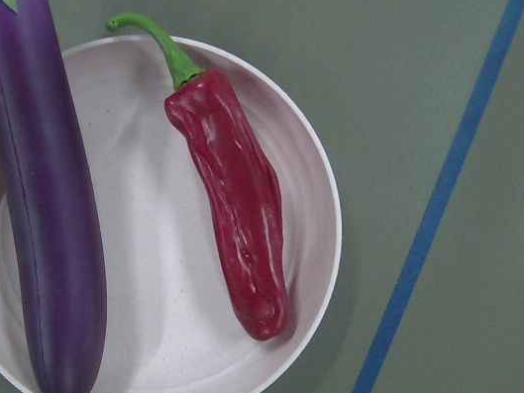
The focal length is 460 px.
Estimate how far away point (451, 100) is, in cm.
26.7
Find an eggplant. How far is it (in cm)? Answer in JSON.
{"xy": [51, 202], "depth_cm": 21.4}
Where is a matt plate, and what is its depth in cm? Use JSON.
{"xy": [181, 364], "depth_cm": 25.0}
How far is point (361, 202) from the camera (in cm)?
26.3
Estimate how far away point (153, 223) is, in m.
0.258
